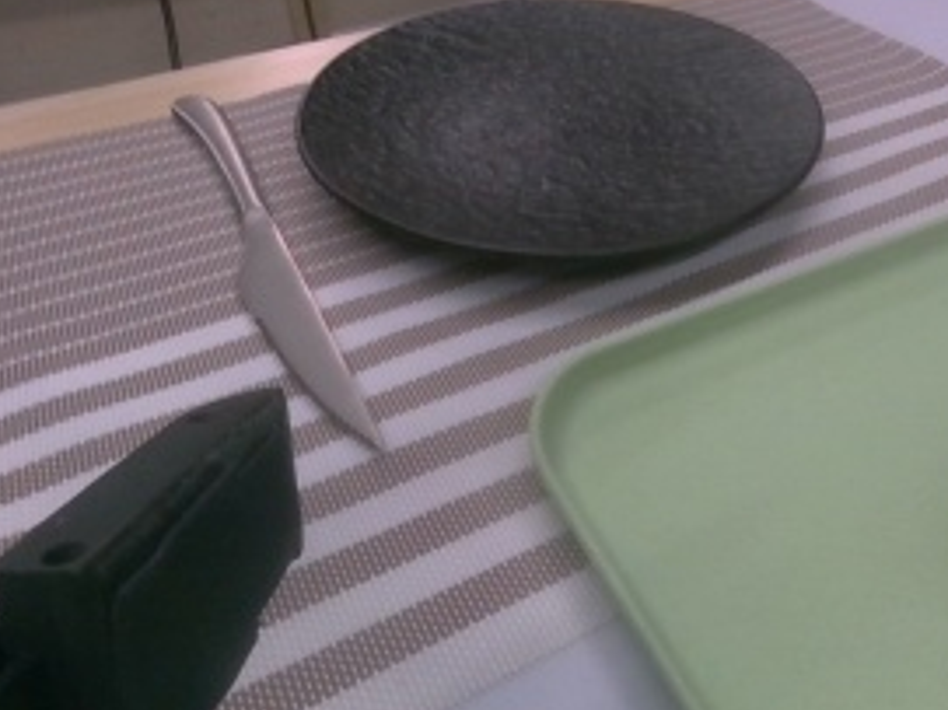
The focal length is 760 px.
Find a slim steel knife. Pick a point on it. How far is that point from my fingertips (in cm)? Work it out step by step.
Where the fingertips would meet: pixel (624, 421), depth ≈ 11.4 cm
Slim steel knife: pixel (278, 295), depth ≈ 25.4 cm
Forward = object depth − fingertip depth = 25.4 − 11.4 = 14.0 cm
Right of the fingertips ≈ -10.4 cm
Down from the fingertips ≈ -3.3 cm
Total distance = √(forward² + right² + down²) = √(14.0² + (-10.4)² + (-3.3)²) = 17.7 cm
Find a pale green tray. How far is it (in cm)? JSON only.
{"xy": [939, 386], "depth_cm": 22.8}
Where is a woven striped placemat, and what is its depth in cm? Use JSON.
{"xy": [43, 267], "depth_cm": 26.6}
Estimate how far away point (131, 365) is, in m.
0.23
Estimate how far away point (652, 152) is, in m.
0.30
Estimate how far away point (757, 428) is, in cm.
21.6
